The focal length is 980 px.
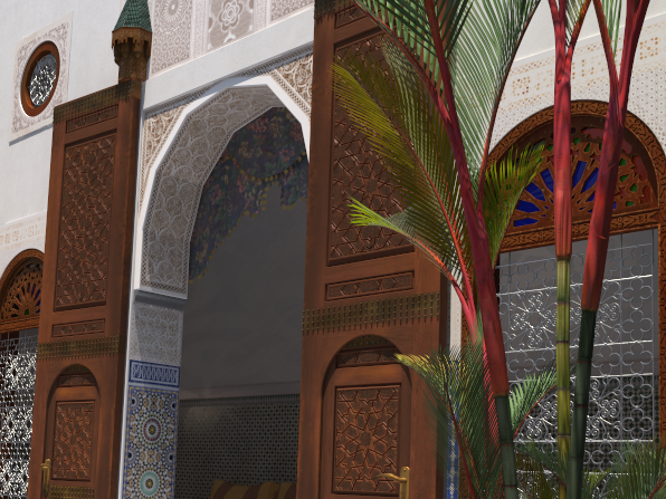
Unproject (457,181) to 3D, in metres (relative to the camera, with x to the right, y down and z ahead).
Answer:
(0.28, -0.15, 2.26)

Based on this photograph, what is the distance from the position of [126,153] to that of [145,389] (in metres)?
1.02

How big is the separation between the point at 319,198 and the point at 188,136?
1014 mm

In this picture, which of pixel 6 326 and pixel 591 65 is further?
pixel 6 326

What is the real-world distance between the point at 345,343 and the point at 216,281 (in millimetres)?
4333

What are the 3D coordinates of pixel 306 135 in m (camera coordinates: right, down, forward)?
(-0.10, -0.40, 3.60)

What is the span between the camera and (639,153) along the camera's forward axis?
2722 millimetres

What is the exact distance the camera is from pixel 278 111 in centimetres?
415

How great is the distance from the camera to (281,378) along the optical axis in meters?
6.74

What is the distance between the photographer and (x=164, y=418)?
4175 millimetres

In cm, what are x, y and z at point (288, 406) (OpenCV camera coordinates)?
(-30, 108, 663)

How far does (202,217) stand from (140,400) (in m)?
0.87

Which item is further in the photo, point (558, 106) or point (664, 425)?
point (664, 425)

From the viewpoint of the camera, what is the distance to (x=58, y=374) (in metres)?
4.27

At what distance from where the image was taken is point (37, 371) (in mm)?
4369

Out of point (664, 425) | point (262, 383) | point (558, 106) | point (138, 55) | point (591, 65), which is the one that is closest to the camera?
point (558, 106)

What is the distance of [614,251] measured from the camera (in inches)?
207

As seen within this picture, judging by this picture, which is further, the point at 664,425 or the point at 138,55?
the point at 138,55

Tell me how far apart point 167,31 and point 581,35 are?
2040mm

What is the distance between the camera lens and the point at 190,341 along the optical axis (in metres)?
7.49

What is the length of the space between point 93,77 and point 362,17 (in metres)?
1.77

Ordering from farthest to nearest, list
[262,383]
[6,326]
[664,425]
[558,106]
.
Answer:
1. [262,383]
2. [6,326]
3. [664,425]
4. [558,106]

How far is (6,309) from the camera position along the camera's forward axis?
4.94 m
